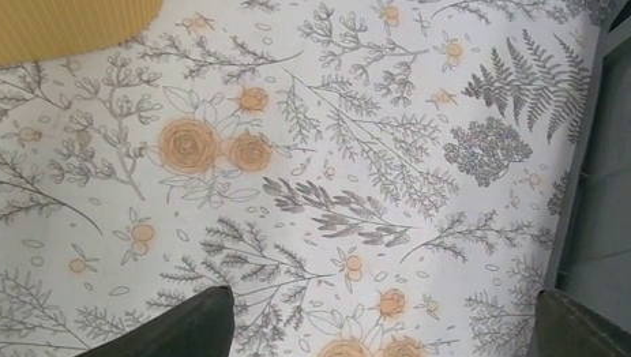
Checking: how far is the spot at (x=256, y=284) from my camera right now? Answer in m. about 0.392 meters
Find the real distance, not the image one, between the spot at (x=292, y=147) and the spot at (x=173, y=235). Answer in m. about 0.100 meters
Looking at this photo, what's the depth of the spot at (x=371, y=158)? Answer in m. about 0.432 meters
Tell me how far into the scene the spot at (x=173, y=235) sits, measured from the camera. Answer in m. about 0.393 meters
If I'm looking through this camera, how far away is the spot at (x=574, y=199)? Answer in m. about 0.433 meters
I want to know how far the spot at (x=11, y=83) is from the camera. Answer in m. about 0.404 meters
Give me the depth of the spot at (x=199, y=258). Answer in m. about 0.391 meters
